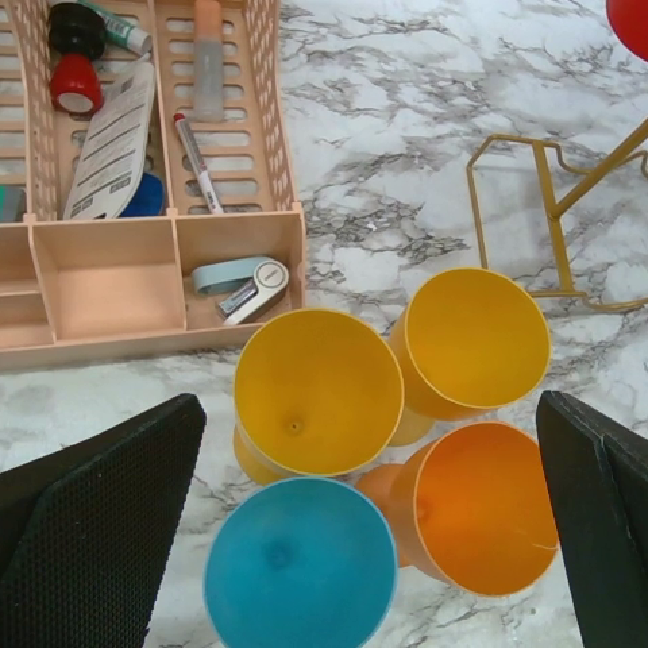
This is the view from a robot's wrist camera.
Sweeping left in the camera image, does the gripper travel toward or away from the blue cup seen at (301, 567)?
Toward.
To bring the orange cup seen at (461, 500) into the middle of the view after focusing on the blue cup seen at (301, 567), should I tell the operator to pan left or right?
Right.
